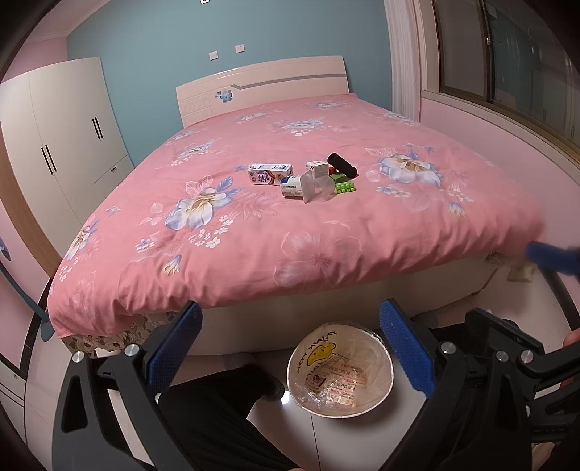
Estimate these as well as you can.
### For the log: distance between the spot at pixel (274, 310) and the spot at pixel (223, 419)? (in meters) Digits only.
0.320

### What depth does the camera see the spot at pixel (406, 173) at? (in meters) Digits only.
0.527

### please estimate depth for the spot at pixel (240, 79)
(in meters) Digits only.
1.748

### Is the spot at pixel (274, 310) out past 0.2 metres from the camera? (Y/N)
Y

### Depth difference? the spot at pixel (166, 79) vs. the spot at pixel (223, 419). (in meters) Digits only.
1.333

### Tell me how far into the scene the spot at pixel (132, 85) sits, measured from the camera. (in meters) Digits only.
1.514

